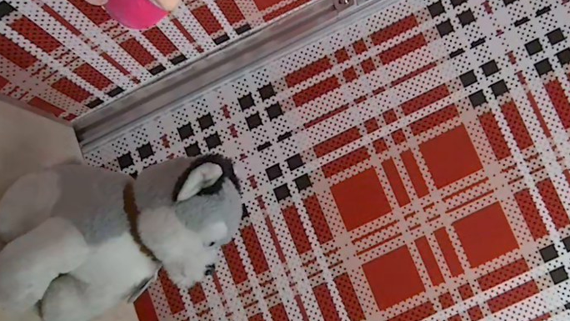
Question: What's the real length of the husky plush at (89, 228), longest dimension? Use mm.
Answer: It's 213 mm long.

